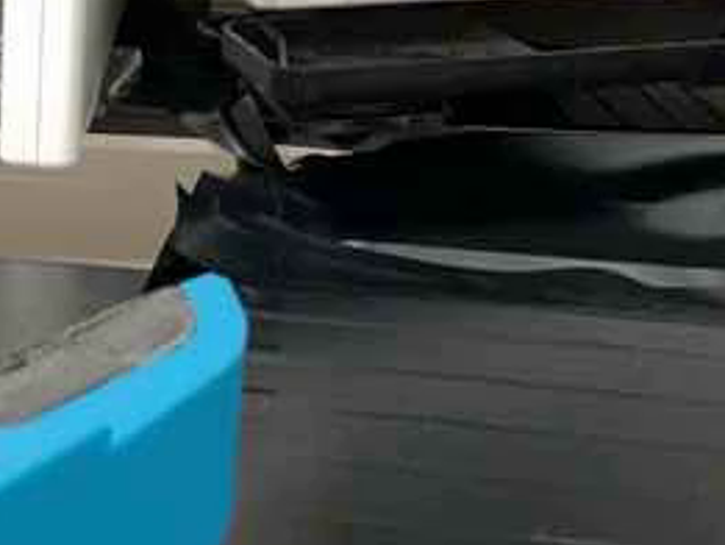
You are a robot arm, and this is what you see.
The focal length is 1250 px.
Measured from the camera, the black table @ x=665, y=479 is 22.4cm away.
The spot at x=581, y=65 is at a depth of 32.7cm.
In camera coordinates, the spot at x=223, y=101 has a depth of 33.7cm.
The direct distance between the spot at x=223, y=101 and the black table @ x=665, y=479 works out to 16.4cm.
Between the spot at x=323, y=40 and the spot at x=9, y=312, the distance is 10.1cm.
In this image, the depth of the spot at x=434, y=462 is roughly 22.0cm.
The estimated distance from the spot at x=581, y=65 to the spot at x=434, y=462 is 14.4cm.
